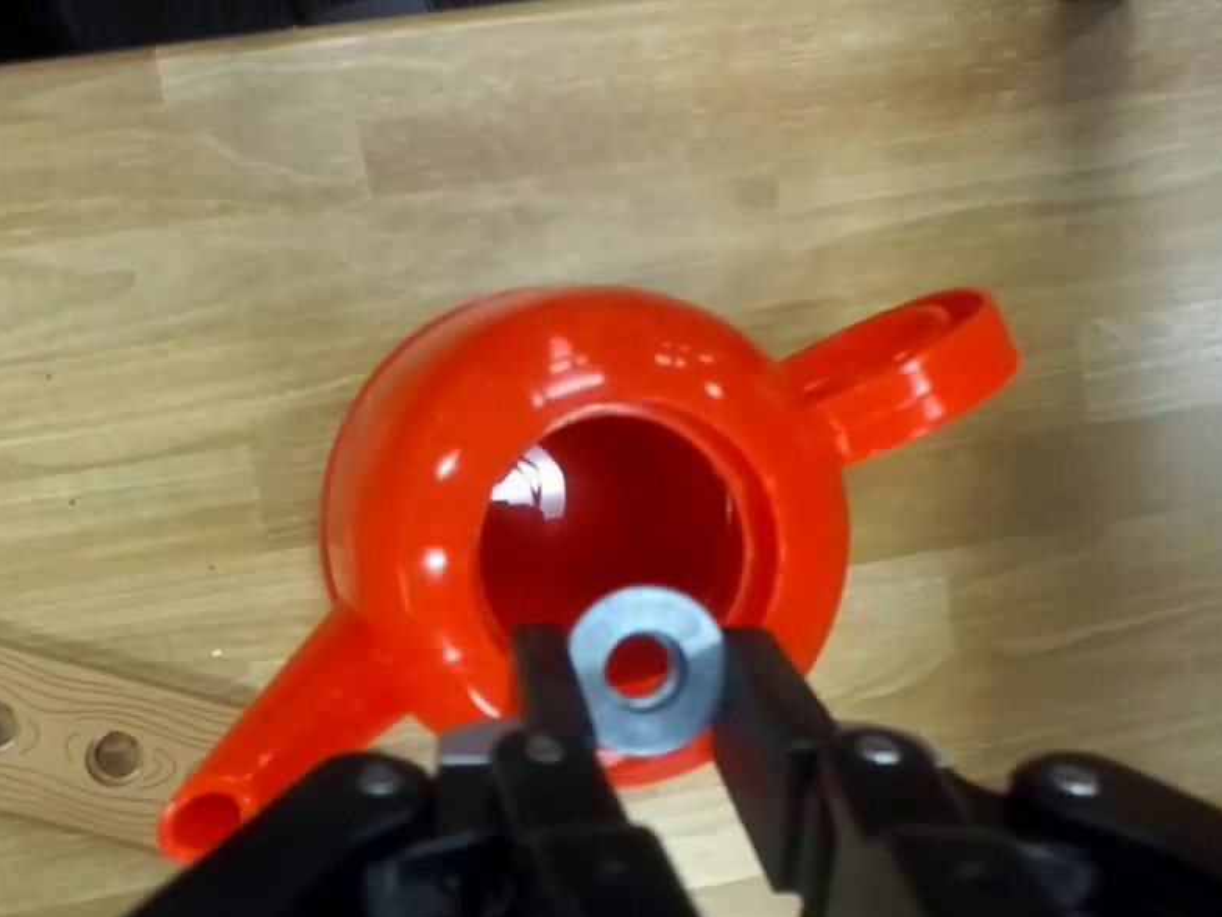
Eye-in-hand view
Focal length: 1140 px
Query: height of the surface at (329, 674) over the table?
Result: around 0.071 m
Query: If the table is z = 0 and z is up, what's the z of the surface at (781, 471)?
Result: around 0.085 m
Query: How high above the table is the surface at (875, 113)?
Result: around 0.000 m
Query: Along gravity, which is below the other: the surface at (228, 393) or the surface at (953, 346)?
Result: the surface at (228, 393)
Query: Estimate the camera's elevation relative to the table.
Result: around 0.283 m
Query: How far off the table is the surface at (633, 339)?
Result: around 0.083 m
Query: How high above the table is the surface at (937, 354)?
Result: around 0.082 m
